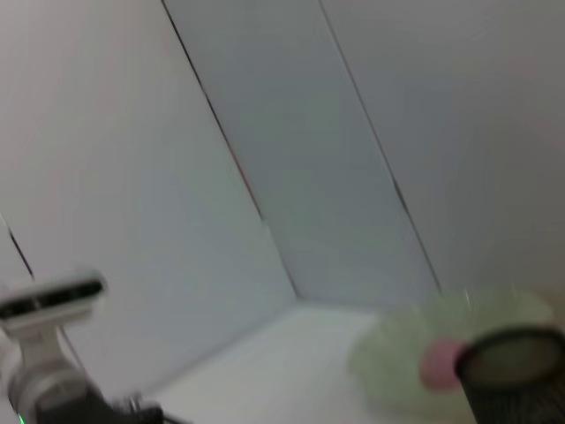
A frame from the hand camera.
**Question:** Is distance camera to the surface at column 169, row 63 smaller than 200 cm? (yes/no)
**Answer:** Yes.

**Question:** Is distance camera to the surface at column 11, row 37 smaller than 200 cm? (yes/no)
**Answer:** Yes.

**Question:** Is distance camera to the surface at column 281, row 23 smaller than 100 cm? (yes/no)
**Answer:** Yes.

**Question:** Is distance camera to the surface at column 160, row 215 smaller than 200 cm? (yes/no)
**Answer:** Yes.

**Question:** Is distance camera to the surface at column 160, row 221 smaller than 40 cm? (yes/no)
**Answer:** No.

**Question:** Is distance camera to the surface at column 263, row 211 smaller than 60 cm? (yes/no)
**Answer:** No.

